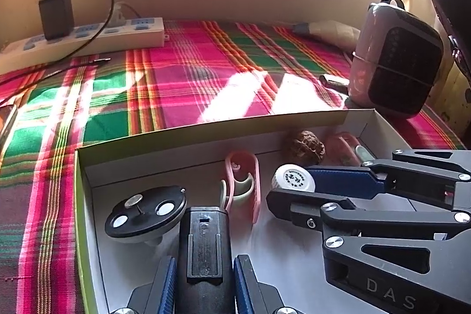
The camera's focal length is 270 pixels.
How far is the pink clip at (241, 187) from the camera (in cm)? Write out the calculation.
Actual size ≈ 2.3 cm
Endpoints: (221, 186), (260, 188)
Size in the image = √((260 - 221)² + (188 - 186)²) = 39 px
Depth = focal length × actual size / size in the image = 270 × 2.3 / 39 = 15.9 cm
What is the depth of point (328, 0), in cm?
40.1
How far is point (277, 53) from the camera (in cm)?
34.0
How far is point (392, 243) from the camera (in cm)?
7.5
